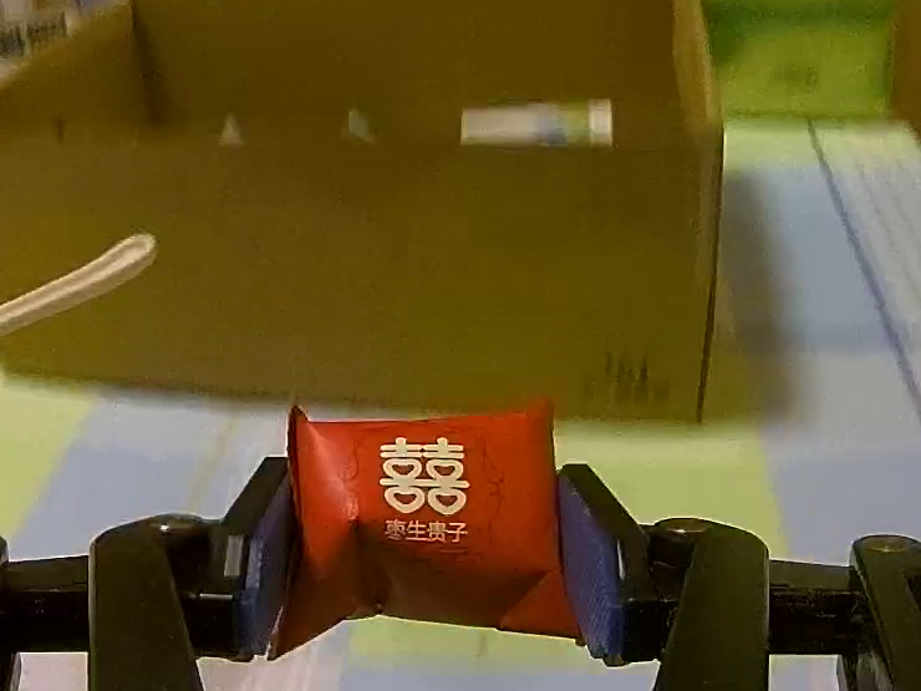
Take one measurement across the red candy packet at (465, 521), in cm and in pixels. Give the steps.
True span ≈ 3.1 cm
Edges: (301, 531), (556, 516)
Apparent span = √((556 - 301)² + (531 - 516)²) = 255 px
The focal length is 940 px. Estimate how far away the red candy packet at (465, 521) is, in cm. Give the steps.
Distance = focal length × true span / apparent span = 940 × 3.1 / 255 = 11.4 cm
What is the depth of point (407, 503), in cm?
10.7
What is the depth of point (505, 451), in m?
0.110
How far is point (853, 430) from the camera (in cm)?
34.3
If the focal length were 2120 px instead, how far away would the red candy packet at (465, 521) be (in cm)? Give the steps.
Distance = focal length × true span / apparent span = 2120 × 3.1 / 255 = 25.8 cm
